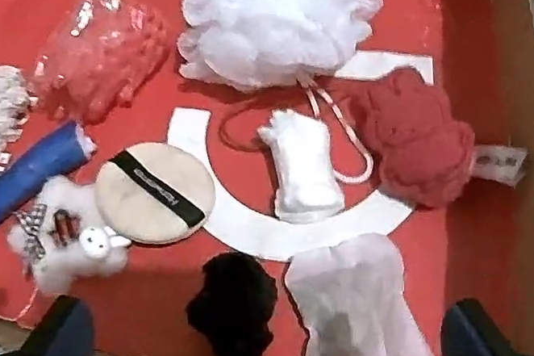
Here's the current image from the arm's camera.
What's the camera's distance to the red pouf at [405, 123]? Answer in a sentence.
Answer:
It's 8.5 inches away.
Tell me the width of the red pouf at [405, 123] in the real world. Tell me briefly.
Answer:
About 1.6 inches, judging by the image.
